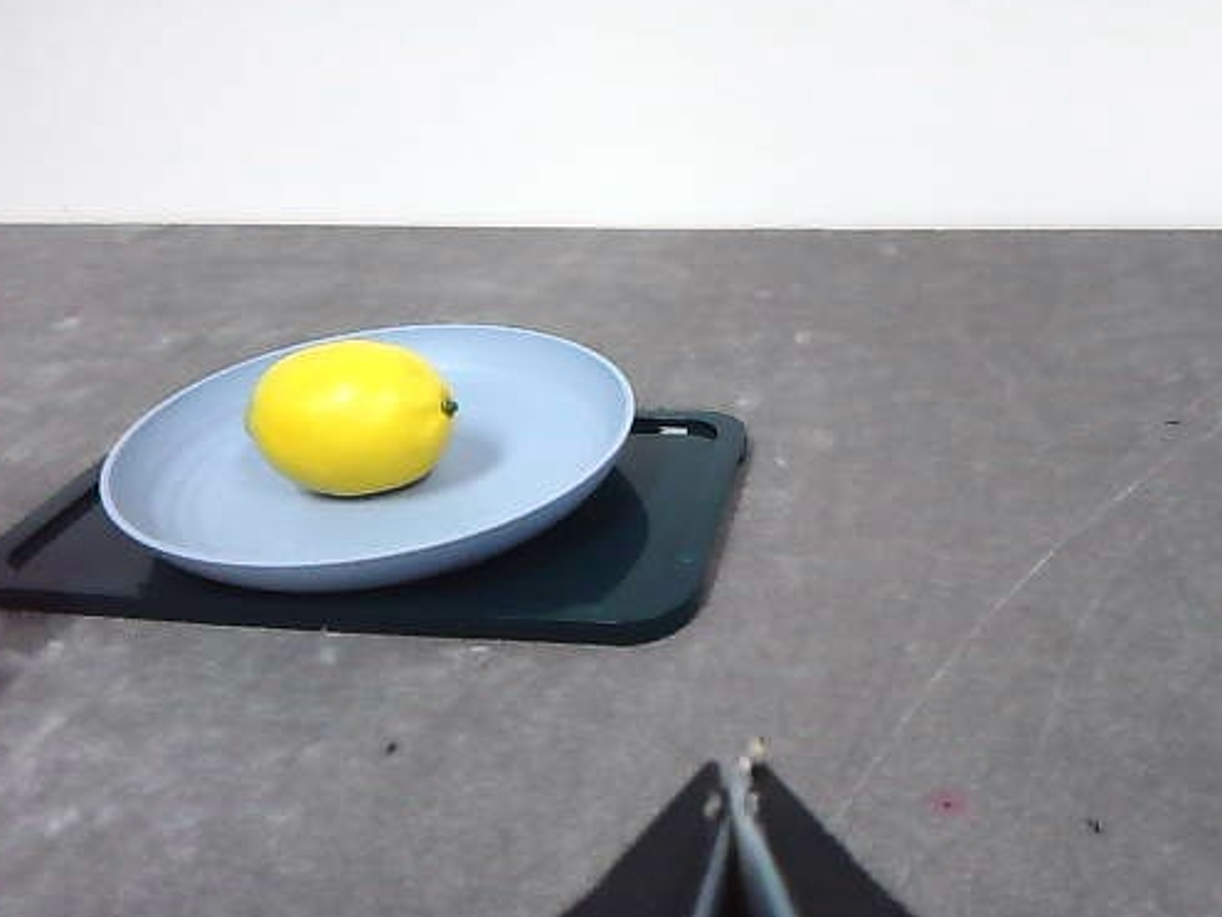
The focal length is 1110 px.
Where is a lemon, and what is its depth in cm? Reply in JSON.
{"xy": [351, 417], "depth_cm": 39.8}
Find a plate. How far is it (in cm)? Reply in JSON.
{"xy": [518, 459], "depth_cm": 45.1}
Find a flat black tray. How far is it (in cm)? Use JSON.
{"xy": [641, 543], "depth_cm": 40.4}
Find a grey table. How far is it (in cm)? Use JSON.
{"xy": [1109, 528], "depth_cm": 40.8}
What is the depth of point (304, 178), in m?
0.778
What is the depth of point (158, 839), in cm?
29.7
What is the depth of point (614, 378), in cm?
45.1
